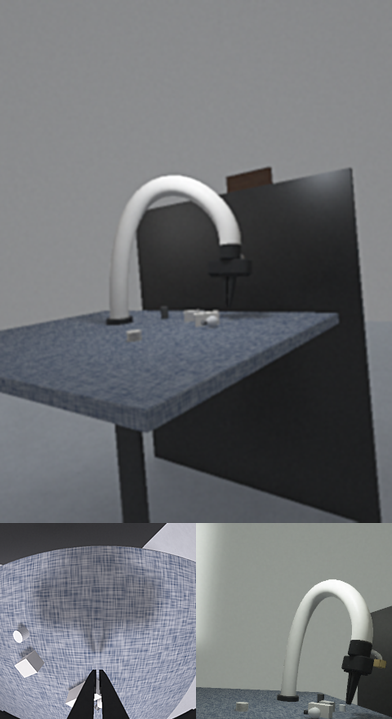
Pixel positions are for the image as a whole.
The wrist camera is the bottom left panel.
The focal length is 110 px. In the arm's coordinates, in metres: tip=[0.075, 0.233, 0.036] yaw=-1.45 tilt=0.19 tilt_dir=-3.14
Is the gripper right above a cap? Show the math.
Cap: pixel (21, 634)
Going straight down, the gripper lands at: (98, 656)
Error right in the picture ≈ -0.119 m
Error up in the picture ≈ 0.040 m
Picture right, in the arm's axes = (cos(yaw), sin(yaw)) = (cos(-1.45), sin(-1.45)) = (0.121, -0.993)
Picture up, in the arm's axes = (-sin(yaw), cos(yaw)) = (0.993, 0.121)
Move = error right × picture right + error up × picture up = -0.119 × (0.121, -0.993) + 0.040 × (0.993, 0.121) = (0.025, 0.123) m
Goal = tip + move = (0.075, 0.233) + (0.025, 0.123) = (0.100, 0.356) m
Length of the move = √(0.025² + 0.123²) = 0.126 m
Lined up (within 0.02 m)? 0.126 ≥ 0.02, so no
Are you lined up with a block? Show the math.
Block: pixel (29, 664)
Going straight down, the gripper lands at: (98, 656)
Error right in the picture ≈ -0.109 m
Error up in the picture ≈ -0.008 m
Picture right, in the arm's axes = (cos(yaw), sin(yaw)) = (cos(-1.45), sin(-1.45)) = (0.121, -0.993)
Picture up, in the arm's axes = (-sin(yaw), cos(yaw)) = (0.993, 0.121)
Move = error right × picture right + error up × picture up = -0.109 × (0.121, -0.993) + (-0.008) × (0.993, 0.121) = (-0.021, 0.107) m
Goal = tip + move = (0.075, 0.233) + (-0.021, 0.107) = (0.054, 0.340) m
Length of the move = √((-0.021)² + 0.107²) = 0.109 m
Lined up (within 0.02 m)? 0.109 ≥ 0.02, so no
